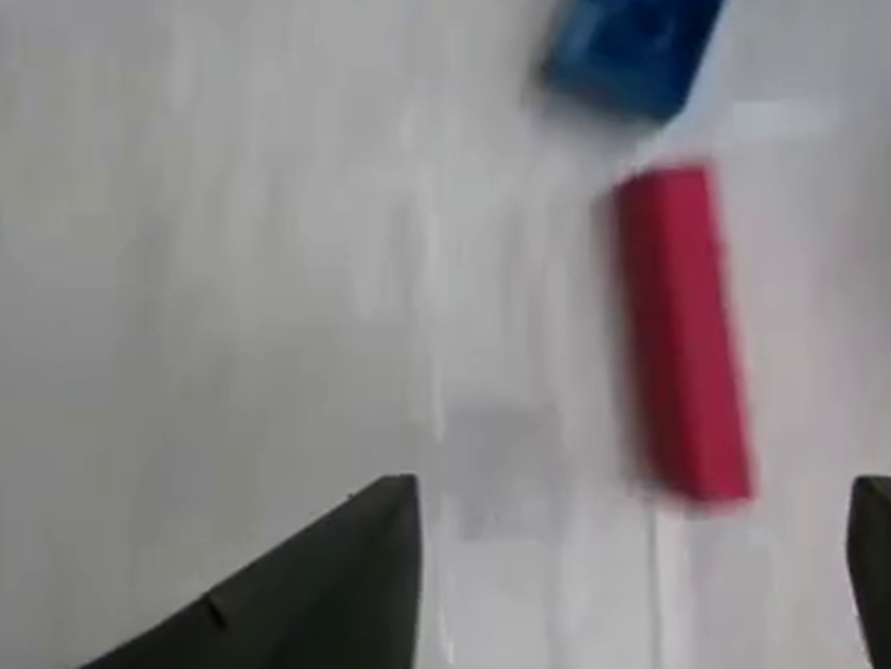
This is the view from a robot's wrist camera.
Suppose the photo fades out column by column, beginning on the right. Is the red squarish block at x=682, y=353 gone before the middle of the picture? yes
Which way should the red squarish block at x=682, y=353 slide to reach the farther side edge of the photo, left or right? left
